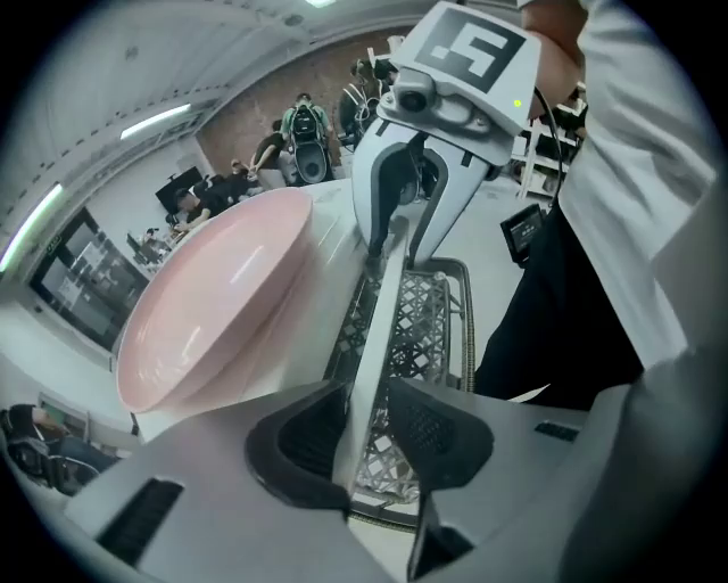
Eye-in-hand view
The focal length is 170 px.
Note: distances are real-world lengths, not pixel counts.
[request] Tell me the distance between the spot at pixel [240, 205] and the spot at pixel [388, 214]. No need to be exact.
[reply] 0.17 meters.
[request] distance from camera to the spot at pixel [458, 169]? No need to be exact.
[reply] 0.09 meters.
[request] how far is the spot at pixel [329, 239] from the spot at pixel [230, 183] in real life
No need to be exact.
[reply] 4.01 meters.
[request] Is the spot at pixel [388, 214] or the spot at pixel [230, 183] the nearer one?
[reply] The spot at pixel [388, 214].
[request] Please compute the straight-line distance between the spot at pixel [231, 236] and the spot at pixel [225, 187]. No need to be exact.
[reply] 3.94 meters.
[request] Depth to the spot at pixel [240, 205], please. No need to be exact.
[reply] 0.16 meters.
